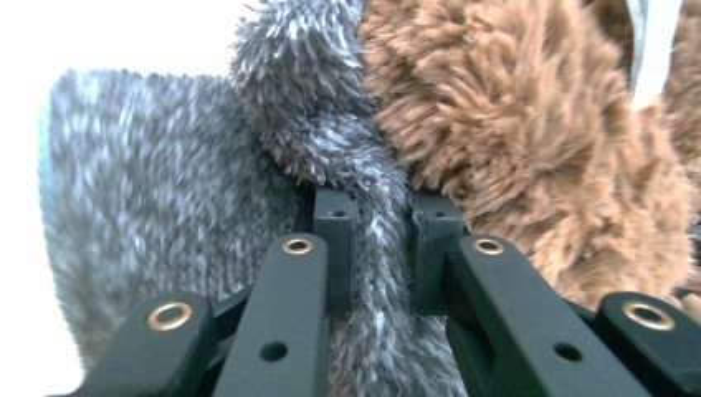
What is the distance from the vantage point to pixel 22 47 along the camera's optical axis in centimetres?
19.3

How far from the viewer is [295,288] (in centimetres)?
6.3

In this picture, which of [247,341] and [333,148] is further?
[333,148]

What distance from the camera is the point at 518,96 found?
91 mm

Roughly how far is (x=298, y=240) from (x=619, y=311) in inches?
2.34

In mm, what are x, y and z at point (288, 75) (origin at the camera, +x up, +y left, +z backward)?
(33, 17, -97)

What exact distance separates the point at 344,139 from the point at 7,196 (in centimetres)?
15.4

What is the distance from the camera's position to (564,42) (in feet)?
0.30

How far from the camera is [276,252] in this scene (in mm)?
74

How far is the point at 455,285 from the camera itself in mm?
78

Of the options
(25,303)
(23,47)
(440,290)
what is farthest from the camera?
(23,47)

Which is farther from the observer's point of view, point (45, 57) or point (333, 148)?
point (45, 57)

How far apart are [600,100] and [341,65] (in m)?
0.07

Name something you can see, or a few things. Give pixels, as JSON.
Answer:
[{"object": "grey fuzzy cloth", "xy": [156, 217]}]

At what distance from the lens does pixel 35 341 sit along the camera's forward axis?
0.13 meters

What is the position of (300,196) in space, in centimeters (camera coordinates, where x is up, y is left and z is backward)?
(0.1, 1.6, -11.3)

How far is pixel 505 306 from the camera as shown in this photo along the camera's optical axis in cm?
5.8
